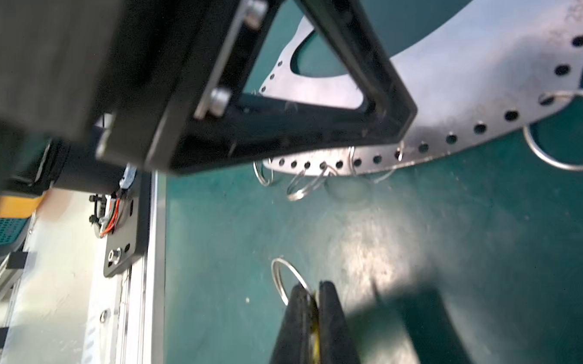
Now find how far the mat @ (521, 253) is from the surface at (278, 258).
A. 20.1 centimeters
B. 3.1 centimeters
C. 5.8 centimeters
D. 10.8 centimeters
D
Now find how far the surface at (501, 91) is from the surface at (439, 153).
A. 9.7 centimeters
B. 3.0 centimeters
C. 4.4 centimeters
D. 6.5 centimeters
B
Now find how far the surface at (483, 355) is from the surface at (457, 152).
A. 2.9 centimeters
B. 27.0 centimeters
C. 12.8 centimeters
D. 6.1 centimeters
D
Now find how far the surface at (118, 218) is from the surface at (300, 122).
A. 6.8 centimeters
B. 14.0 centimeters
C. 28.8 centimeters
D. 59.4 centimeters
C
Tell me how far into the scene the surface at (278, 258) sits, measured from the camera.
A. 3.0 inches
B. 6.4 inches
B
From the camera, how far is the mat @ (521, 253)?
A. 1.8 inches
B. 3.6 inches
B
